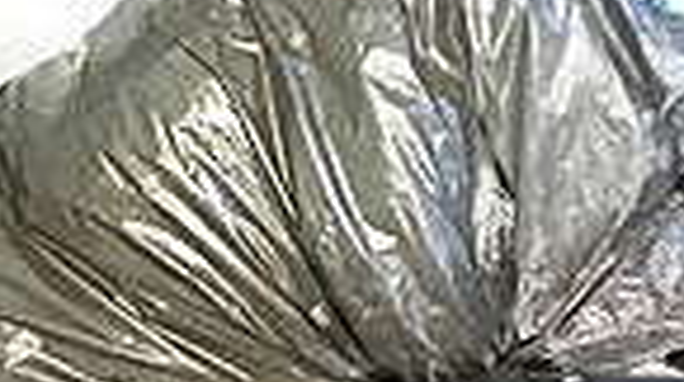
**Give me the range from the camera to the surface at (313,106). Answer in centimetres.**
12.4 centimetres

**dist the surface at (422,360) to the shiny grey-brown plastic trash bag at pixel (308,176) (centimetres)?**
6.1 centimetres

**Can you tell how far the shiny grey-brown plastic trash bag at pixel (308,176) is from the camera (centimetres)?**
12.2 centimetres

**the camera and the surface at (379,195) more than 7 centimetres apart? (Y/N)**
Y

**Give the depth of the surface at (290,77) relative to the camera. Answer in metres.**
0.126 metres

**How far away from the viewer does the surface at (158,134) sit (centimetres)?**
12.6 centimetres

